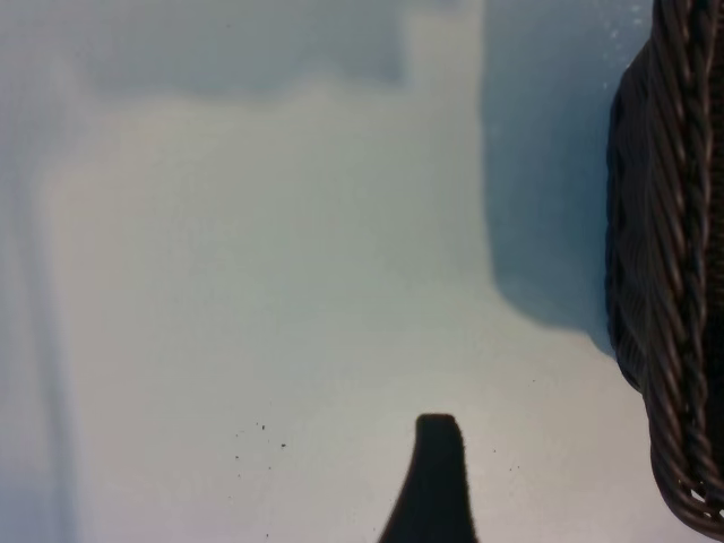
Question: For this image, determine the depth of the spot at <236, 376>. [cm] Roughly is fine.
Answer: approx. 29 centimetres

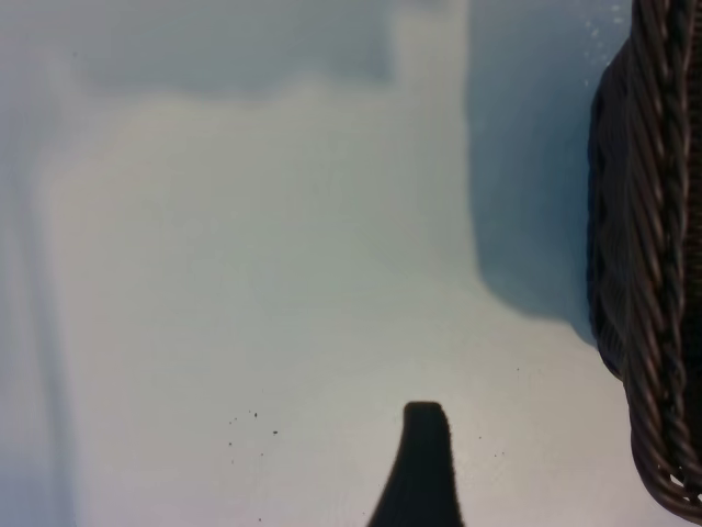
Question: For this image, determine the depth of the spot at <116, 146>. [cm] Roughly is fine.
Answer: approx. 27 centimetres

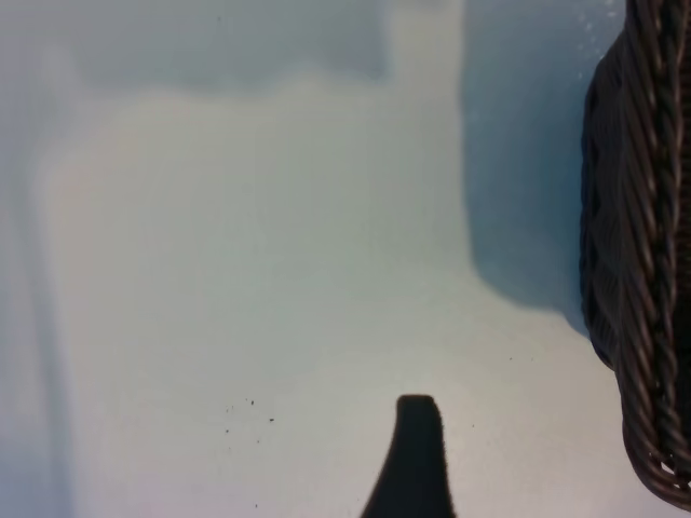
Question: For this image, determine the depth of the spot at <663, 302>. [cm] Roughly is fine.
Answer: approx. 20 centimetres

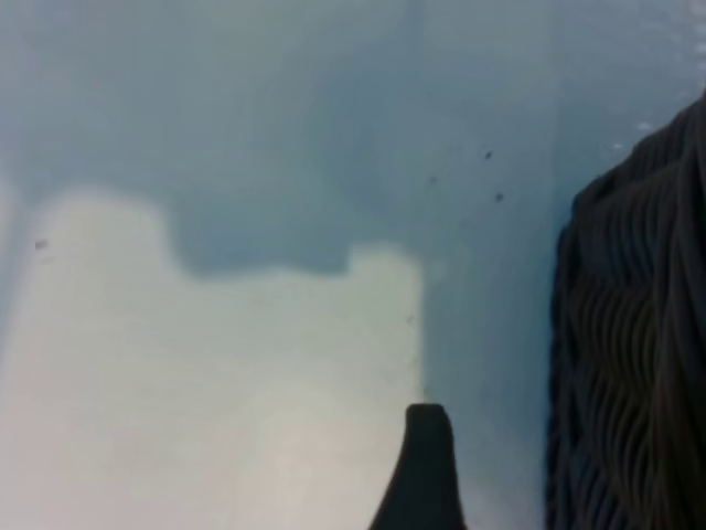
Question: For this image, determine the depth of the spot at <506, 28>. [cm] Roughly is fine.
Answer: approx. 20 centimetres

